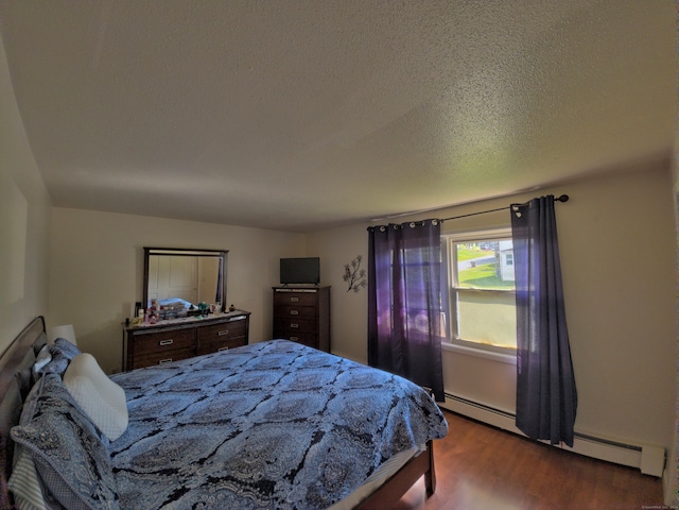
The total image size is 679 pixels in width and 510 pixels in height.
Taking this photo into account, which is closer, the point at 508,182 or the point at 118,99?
the point at 118,99

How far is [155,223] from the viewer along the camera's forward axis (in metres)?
3.41

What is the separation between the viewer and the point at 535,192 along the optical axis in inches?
94.6

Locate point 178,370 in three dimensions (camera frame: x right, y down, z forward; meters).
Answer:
(-1.37, 0.98, 2.16)

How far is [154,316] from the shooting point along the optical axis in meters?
3.26

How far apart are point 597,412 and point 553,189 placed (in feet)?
6.17

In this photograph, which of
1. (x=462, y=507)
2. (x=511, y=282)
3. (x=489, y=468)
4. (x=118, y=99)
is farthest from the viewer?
(x=511, y=282)

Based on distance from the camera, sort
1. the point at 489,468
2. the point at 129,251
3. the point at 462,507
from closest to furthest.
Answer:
the point at 462,507, the point at 489,468, the point at 129,251

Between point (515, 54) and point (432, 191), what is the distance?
158 cm

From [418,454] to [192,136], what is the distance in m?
2.40

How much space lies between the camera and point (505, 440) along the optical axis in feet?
7.68

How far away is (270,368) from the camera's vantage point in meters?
2.20

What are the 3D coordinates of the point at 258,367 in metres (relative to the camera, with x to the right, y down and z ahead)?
(-0.71, 0.98, 2.23)

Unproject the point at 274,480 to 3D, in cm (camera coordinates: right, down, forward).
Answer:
(-28, 96, 108)

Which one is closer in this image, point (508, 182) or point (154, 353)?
point (508, 182)

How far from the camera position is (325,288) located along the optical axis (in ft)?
13.9

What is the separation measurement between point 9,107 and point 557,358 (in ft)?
11.8

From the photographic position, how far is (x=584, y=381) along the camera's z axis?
2105 mm

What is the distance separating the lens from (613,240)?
2033 millimetres

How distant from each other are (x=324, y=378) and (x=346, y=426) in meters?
0.56

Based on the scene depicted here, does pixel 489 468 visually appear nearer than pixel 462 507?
No

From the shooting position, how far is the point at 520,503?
1.68m

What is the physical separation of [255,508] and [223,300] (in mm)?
3281
